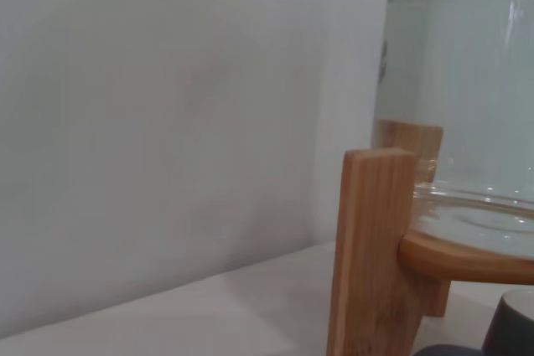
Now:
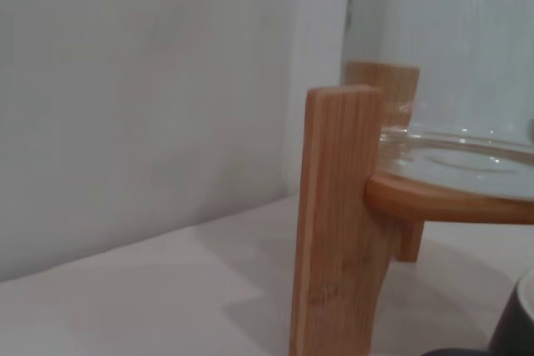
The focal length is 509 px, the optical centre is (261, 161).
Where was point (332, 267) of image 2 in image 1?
[366, 323]
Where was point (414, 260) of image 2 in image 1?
[442, 315]
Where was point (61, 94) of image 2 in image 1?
[108, 148]
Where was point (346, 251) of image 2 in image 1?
[380, 308]
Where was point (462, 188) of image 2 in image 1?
[492, 250]
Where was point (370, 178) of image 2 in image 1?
[404, 237]
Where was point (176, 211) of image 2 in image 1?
[207, 259]
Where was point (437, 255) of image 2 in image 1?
[465, 311]
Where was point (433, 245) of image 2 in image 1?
[460, 299]
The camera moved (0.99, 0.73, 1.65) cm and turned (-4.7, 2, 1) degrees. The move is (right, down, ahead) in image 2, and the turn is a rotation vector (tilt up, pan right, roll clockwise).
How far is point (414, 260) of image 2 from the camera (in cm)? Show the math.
Same point in image 1: (442, 315)
Lens distortion: small
Without the rotation = (442, 315) rotated by (4.7, -2, -1) degrees = (421, 266)
Parallax in x = 421 − 414 = 7 px, too small to triangulate
Depth by eye ≈ 37.4 cm
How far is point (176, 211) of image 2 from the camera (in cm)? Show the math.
Same point in image 1: (207, 259)
Lens distortion: small
Without the rotation = (207, 259) rotated by (4.7, -2, -1) degrees = (191, 218)
Parallax in x = 191 − 176 = 15 px
Pixels from centre = 191 − 261 = -70 px
Depth = (focal length × move right − pixels from centre × move ahead) ÷ parallax = (509 × 0.99 − (-70) × 1.65) ÷ 15 = (503.91 − (-115.5)) ÷ 15 = 619.41 ÷ 15 = 41.3 cm
